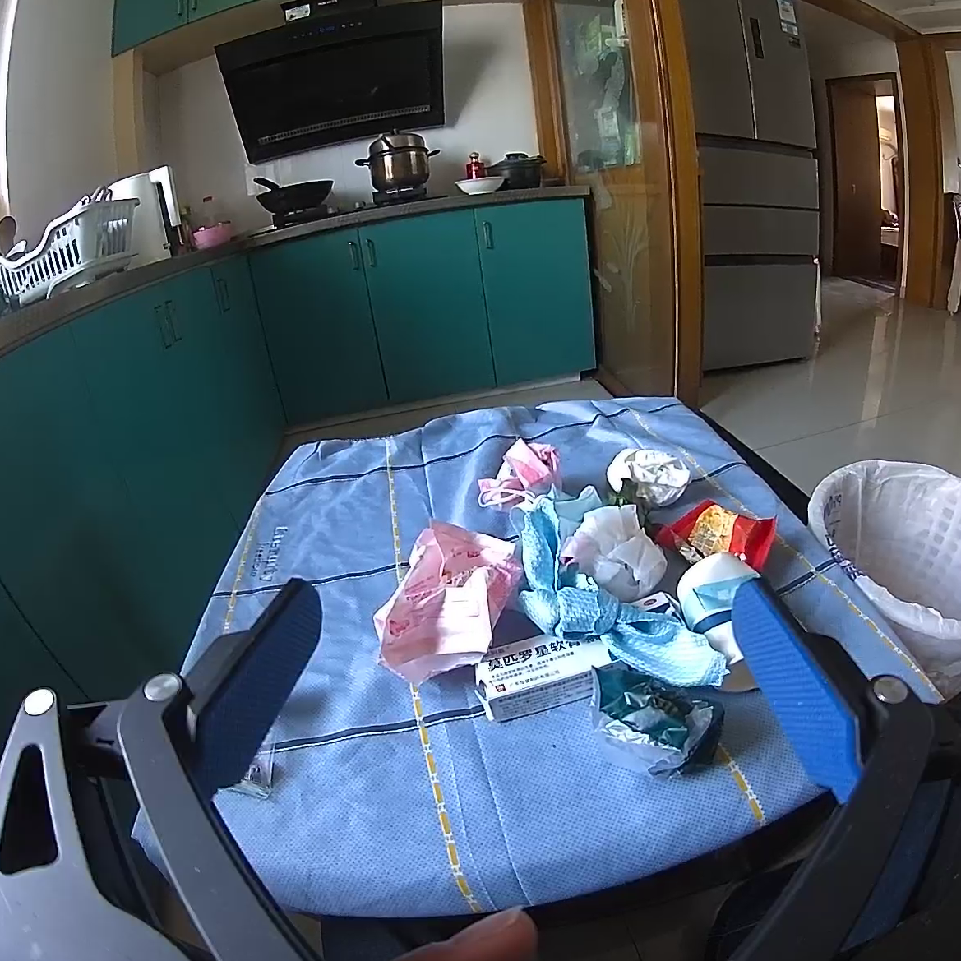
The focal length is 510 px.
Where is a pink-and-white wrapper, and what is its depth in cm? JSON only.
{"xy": [437, 623], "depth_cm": 29.8}
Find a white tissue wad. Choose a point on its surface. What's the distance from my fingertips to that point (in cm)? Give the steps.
Where the fingertips would meet: pixel (524, 573), depth ≈ 13.1 cm
White tissue wad: pixel (611, 549), depth ≈ 32.7 cm
Forward = object depth − fingertip depth = 32.7 − 13.1 = 19.6 cm
Right of the fingertips ≈ 5.7 cm
Down from the fingertips ≈ 3.7 cm
Distance = √(forward² + right² + down²) = √(19.6² + 5.7² + 3.7²) = 20.7 cm
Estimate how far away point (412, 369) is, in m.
1.87
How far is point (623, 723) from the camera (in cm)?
21.5
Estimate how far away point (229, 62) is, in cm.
128.0
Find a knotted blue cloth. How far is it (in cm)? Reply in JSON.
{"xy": [561, 597], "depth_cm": 29.4}
